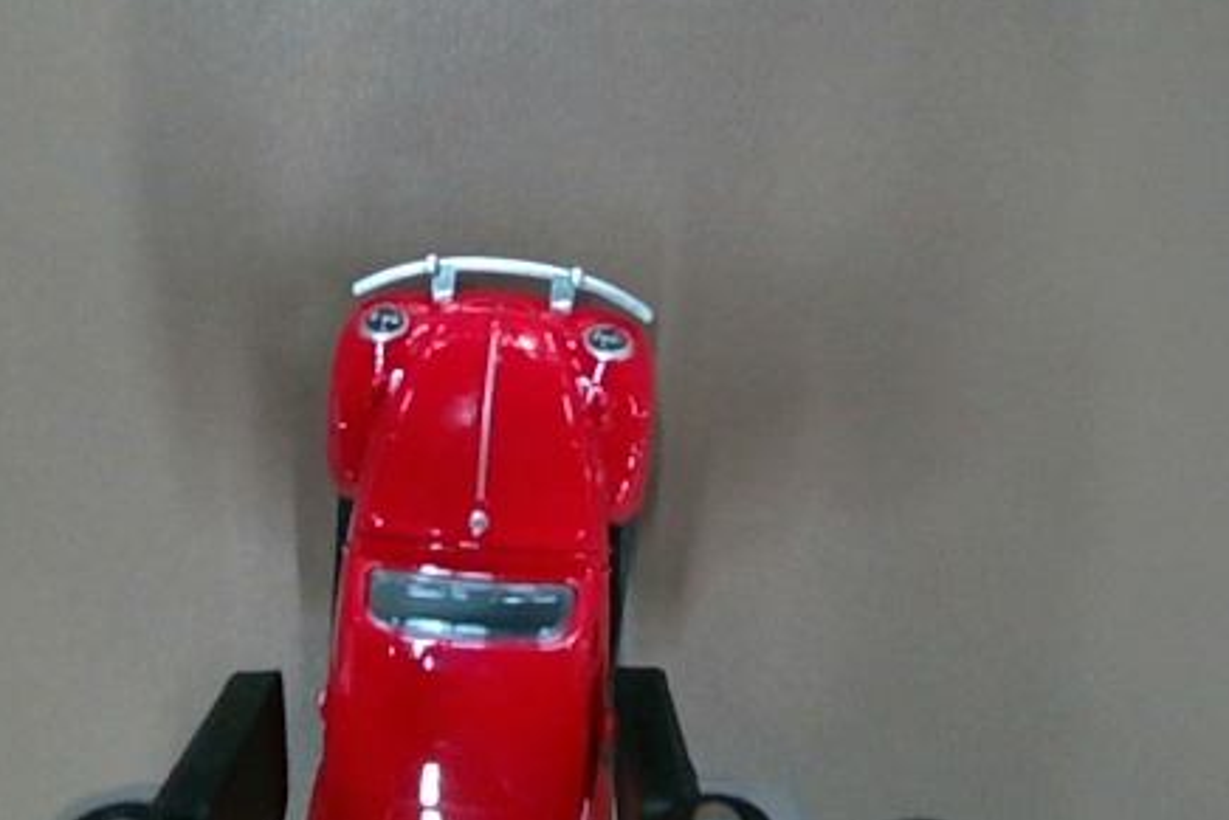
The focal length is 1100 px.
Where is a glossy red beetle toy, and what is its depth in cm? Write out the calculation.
Pixel: (491, 407)
Opposite edges: (337, 612), (616, 629)
Size in pixels = √((616 - 337)² + (629 - 612)²) = 280 px
Real size ≈ 3.5 cm
Depth = focal length · real size / size in pixels = 1100 · 3.5 / 280 = 13.8 cm
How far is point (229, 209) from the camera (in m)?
0.162
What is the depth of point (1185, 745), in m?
0.171
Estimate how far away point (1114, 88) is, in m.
0.158
